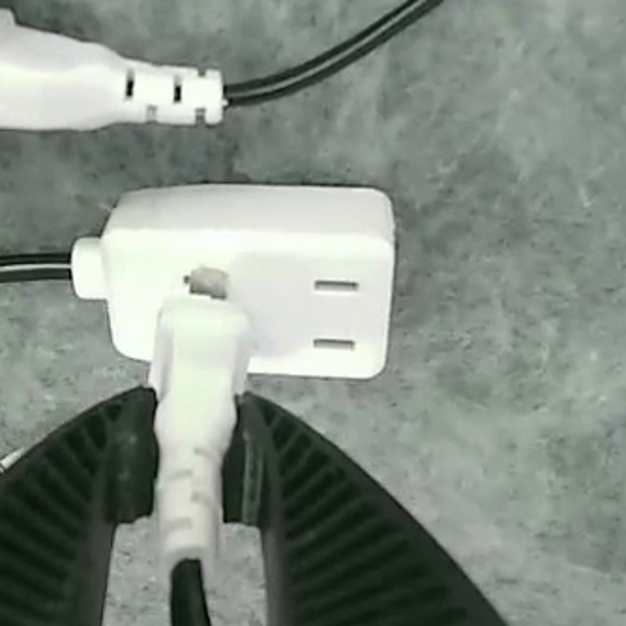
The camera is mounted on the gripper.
As far as I can tell, the corded plug seen at (53, 87) is 0.123m from the camera.
The white plug seen at (195, 377) and the corded plug seen at (53, 87) are 0.048m apart.
Width-wise, the white plug seen at (195, 377) comes in at 0.011m.
